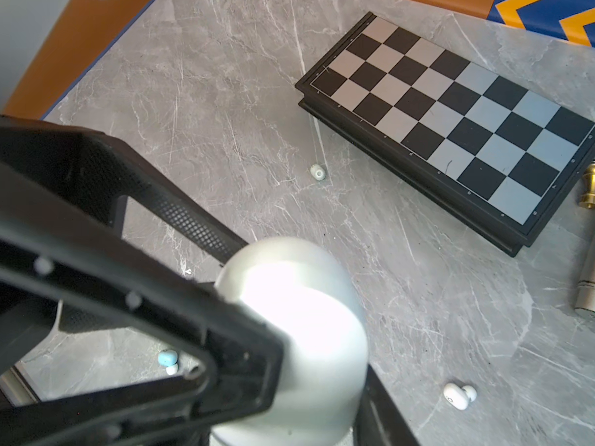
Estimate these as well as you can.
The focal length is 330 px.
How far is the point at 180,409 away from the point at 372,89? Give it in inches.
It's about 16.3 in.

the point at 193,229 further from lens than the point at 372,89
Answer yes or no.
no

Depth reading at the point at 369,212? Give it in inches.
Close to 15.8 in.

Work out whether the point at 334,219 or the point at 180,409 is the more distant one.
My answer is the point at 334,219.

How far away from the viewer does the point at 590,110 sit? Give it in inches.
15.9 in or so.

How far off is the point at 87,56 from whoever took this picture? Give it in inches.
About 23.4 in.

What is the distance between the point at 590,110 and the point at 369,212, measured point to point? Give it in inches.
I get 11.4 in.

